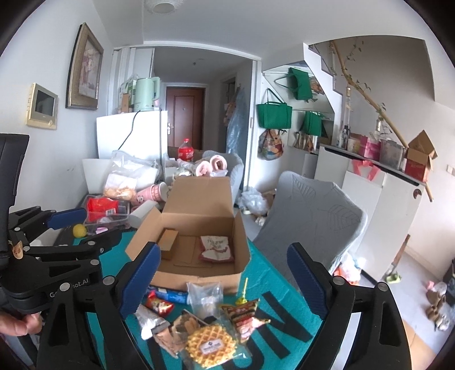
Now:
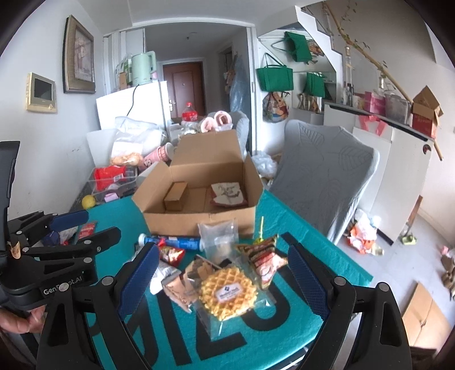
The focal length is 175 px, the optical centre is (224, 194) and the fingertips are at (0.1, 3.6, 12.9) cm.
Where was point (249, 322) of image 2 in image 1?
[228, 369]
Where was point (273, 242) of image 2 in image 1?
[254, 306]
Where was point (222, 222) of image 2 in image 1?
[209, 283]
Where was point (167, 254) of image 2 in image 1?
[157, 306]
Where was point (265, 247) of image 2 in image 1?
[246, 311]
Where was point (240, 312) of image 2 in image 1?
[220, 362]
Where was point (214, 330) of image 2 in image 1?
out of view
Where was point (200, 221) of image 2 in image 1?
[189, 280]
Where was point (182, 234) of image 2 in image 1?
[171, 287]
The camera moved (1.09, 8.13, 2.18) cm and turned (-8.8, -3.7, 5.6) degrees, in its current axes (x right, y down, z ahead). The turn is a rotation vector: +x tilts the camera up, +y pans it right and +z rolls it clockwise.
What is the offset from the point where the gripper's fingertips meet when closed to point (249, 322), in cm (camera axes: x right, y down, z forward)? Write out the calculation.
In image 1: (228, 369)
Lens distortion: too large to triangulate
Estimated depth: about 21.8 cm
Right of the camera: about 4.0 cm
Down from the camera: about 19.9 cm
Offset = (right, down, depth) - fingertips = (4.0, 19.9, 21.8) - (0.1, 3.6, 12.9) = (3.9, 16.3, 8.9) cm
Between the fingers? no
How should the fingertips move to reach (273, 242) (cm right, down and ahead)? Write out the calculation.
In image 1: (254, 306)
Lens distortion: too large to triangulate
Estimated depth: about 28.8 cm
Right of the camera: about 8.6 cm
Down from the camera: about 8.3 cm
Offset = (right, down, depth) - fingertips = (8.6, 8.3, 28.8) - (0.1, 3.6, 12.9) = (8.5, 4.7, 15.9) cm
Between the fingers? no
